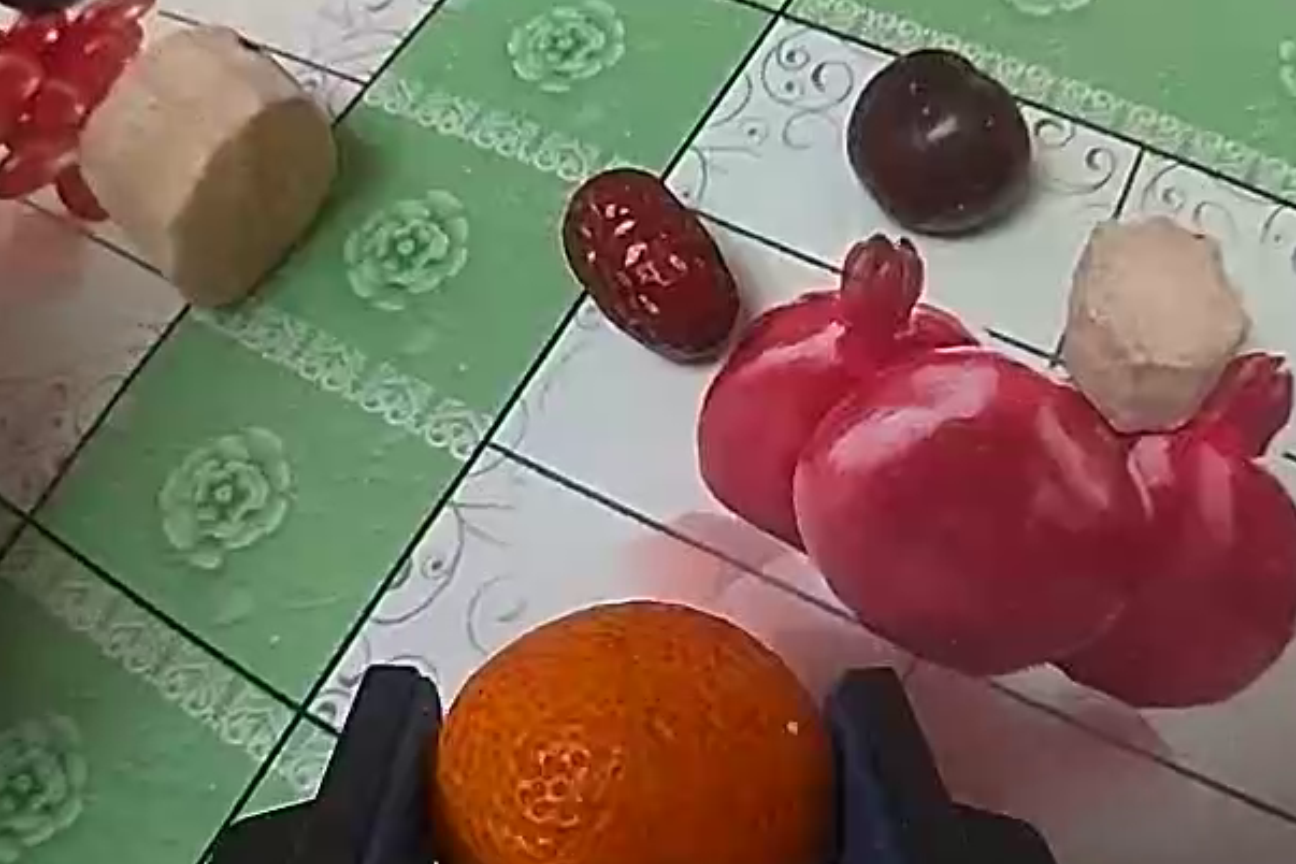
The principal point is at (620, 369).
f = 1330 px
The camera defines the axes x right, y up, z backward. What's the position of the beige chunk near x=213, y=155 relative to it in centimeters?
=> (-5.7, 2.9, -18.2)
